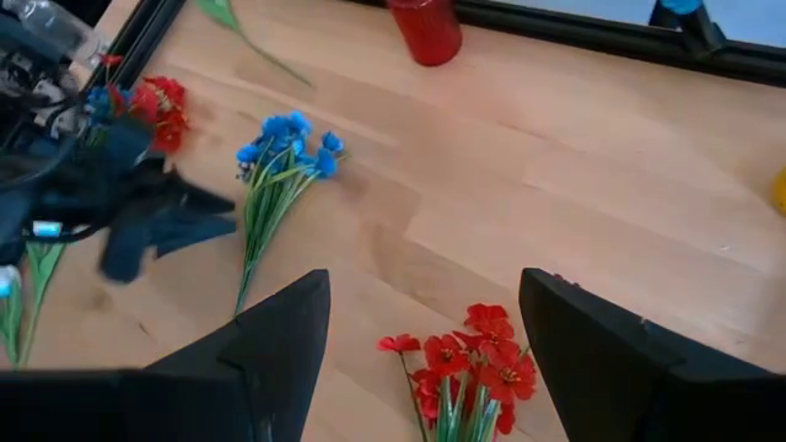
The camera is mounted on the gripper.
Per the end effector's camera, does it need to go up or down to point at the red flower @ [472, 367]?
=> Down.
Test item: indicate whether the red flower @ [472, 367] is located left or right of the gripper.
=> Right.
What is the remaining forward travel for the fingers to reach the red flower @ [472, 367]?
=> Approximately 6.5 inches.
